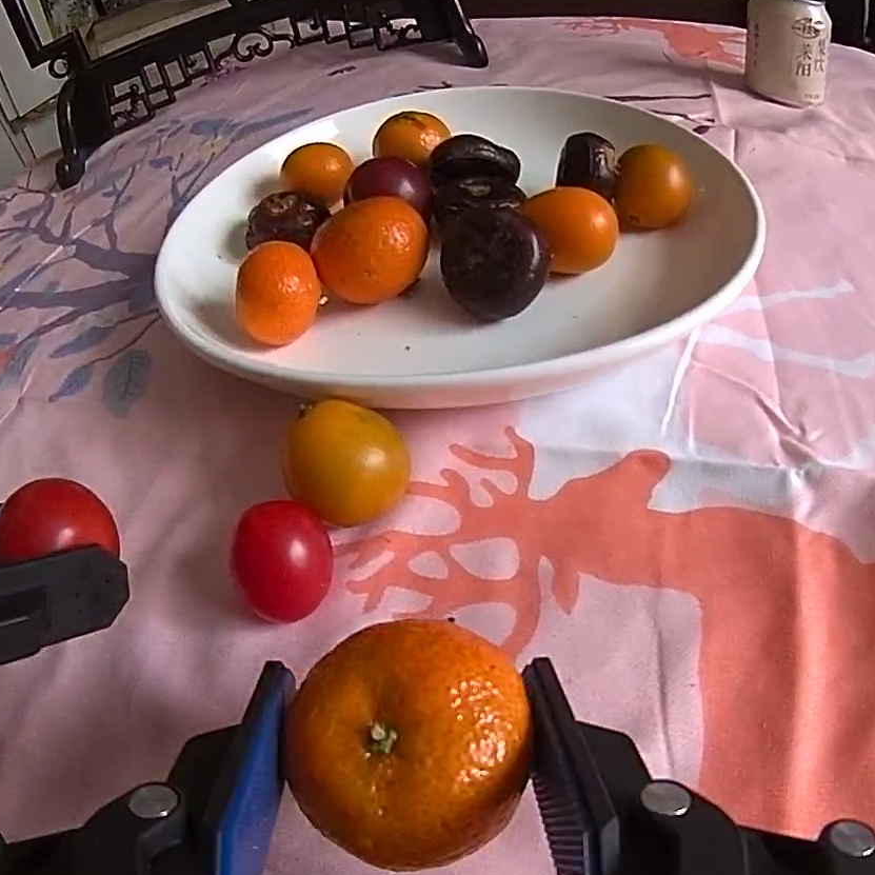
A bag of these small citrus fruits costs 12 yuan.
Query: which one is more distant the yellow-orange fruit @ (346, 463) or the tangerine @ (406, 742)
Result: The farther one is the yellow-orange fruit.
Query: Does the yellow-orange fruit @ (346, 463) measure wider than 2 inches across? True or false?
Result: false
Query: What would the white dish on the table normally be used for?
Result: Holding or serving food
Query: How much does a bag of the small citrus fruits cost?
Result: 12 yuan
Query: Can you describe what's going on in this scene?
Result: A gripper is holding an orange citrus fruit over a table covered with a pink patterned cloth. Behind it is a white dish with orange and dark purple or black pieces of produce, and a few red and yellow ones lie on the cloth. A can stands at the far right of the table.
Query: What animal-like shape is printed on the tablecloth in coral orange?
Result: A deer with antlers
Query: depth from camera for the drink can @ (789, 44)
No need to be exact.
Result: Somewhere near 12 inches.
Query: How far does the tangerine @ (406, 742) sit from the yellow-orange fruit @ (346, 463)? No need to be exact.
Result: Approximately 4 inches.
